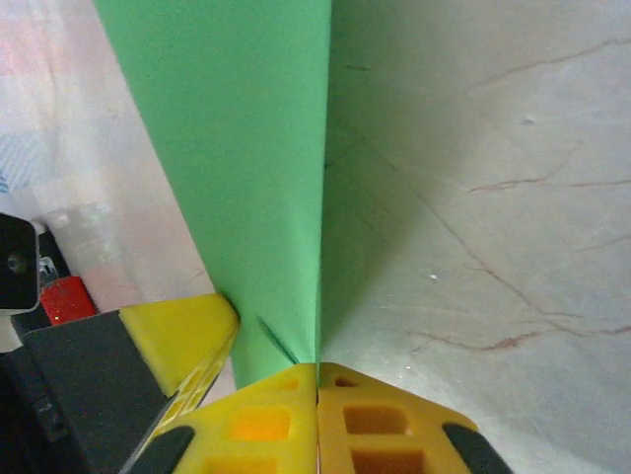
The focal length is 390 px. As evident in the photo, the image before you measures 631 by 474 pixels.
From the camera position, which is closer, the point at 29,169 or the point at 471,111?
the point at 471,111

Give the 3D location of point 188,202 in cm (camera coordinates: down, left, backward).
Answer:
(-1.3, 4.6, -14.6)

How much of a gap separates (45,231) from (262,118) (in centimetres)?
41.8

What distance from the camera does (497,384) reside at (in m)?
0.08

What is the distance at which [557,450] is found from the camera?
0.08m

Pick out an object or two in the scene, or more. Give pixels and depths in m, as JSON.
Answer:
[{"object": "paper", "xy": [246, 178], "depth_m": 0.113}]

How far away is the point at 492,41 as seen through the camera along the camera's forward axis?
5.8cm

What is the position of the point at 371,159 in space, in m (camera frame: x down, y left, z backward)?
(-0.017, -0.013, -0.082)

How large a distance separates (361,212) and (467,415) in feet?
0.17

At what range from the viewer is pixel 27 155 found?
35.7cm

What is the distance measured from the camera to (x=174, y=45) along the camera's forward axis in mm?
113

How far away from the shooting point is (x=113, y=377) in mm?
125

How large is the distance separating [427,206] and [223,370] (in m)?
0.15

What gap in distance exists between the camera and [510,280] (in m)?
0.07

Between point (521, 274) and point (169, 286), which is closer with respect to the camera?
point (521, 274)

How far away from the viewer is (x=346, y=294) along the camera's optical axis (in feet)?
0.34

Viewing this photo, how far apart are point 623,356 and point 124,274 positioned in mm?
267

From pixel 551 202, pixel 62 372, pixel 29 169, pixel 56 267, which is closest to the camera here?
pixel 551 202
